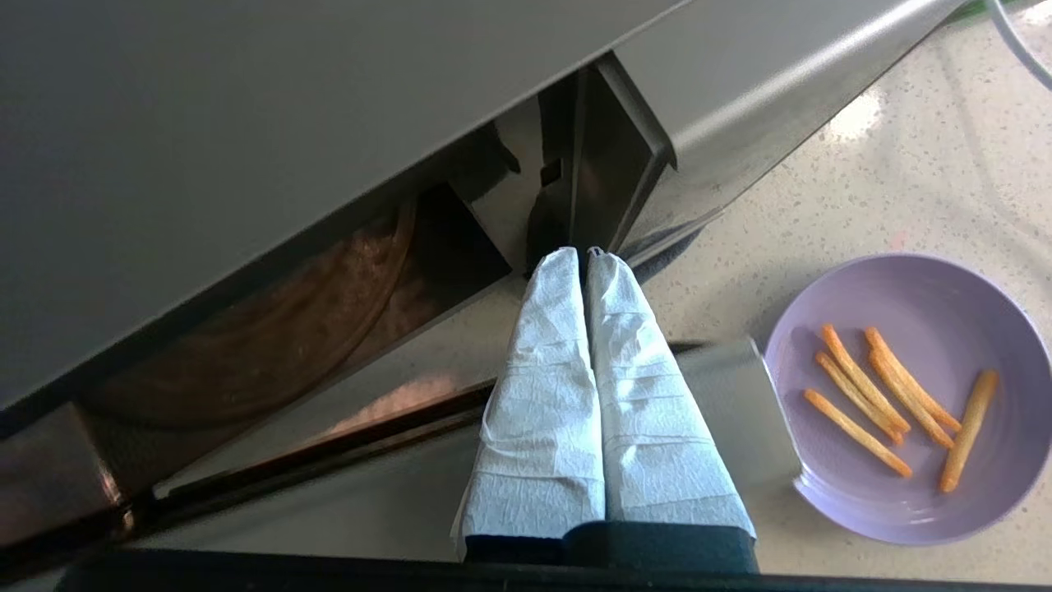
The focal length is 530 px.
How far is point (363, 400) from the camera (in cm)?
39.6
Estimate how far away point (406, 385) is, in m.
0.395
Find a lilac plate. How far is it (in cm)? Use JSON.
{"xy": [955, 327], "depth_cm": 36.9}
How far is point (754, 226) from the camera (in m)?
0.392
